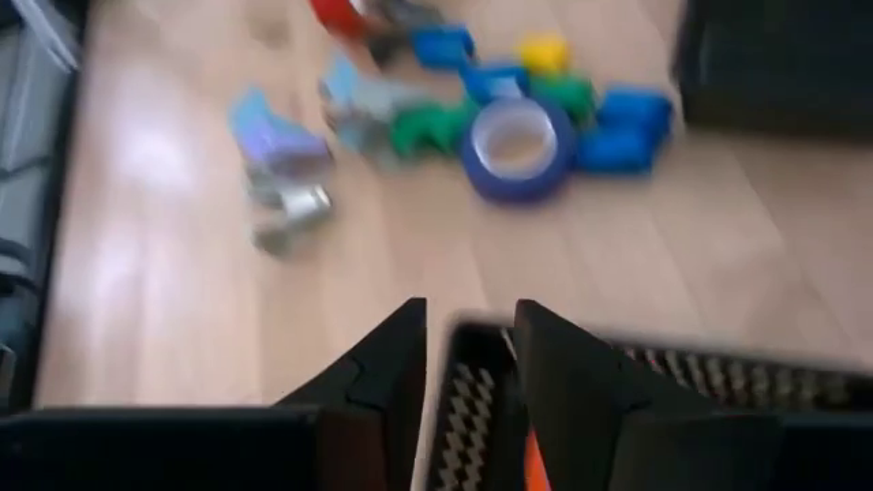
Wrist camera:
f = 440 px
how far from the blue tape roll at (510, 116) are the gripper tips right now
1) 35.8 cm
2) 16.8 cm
2) 16.8 cm
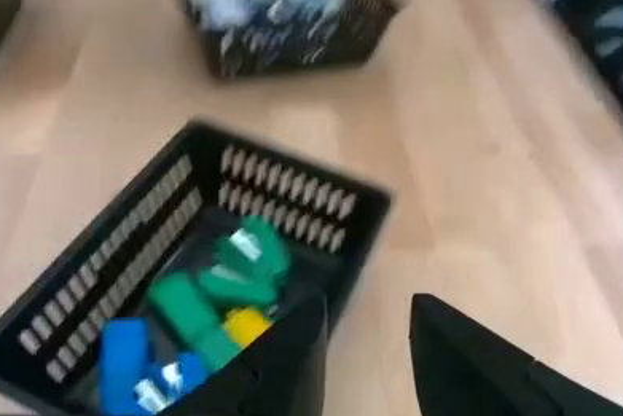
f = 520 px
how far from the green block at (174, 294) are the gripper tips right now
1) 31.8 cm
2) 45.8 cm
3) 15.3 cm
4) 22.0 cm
3) 15.3 cm
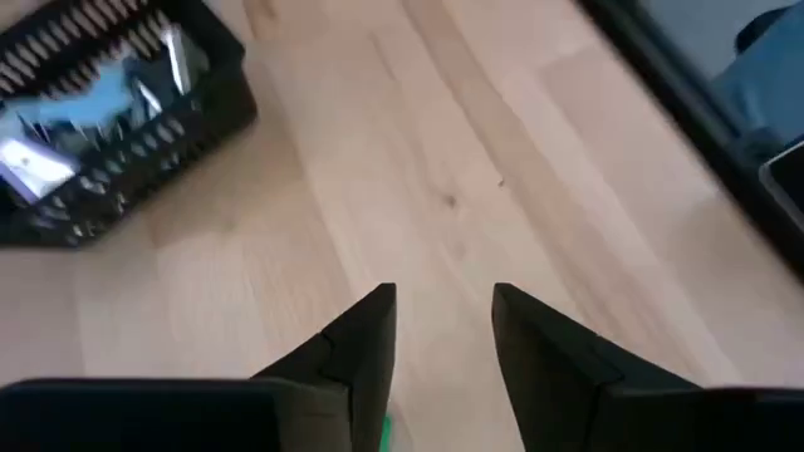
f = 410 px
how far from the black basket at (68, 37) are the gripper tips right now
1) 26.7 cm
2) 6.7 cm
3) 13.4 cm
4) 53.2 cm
1) 26.7 cm
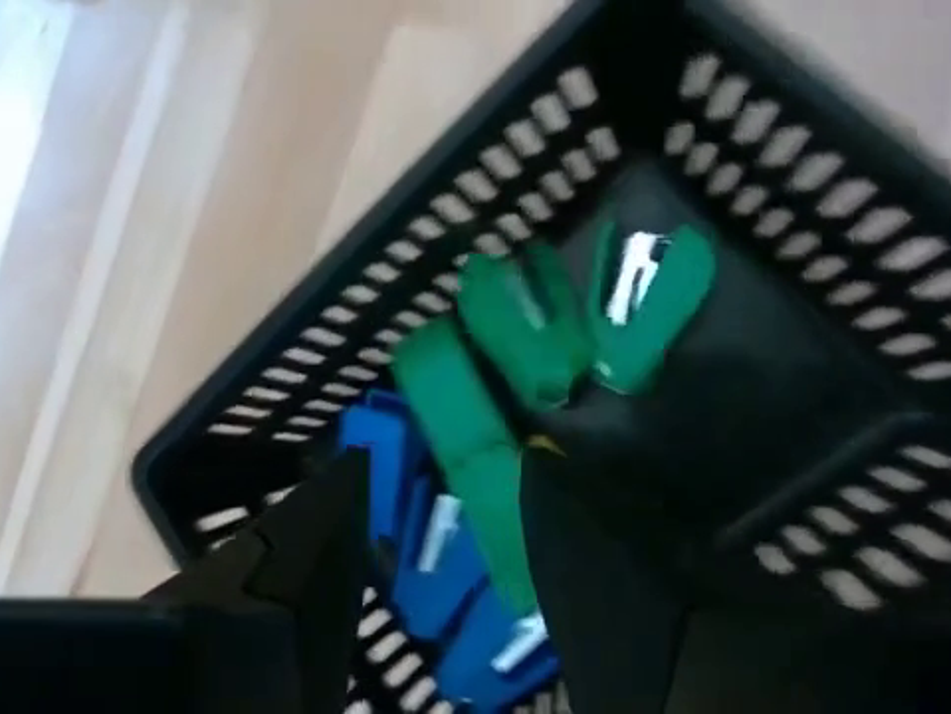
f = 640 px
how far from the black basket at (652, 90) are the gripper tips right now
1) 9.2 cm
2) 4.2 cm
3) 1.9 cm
1) 9.2 cm
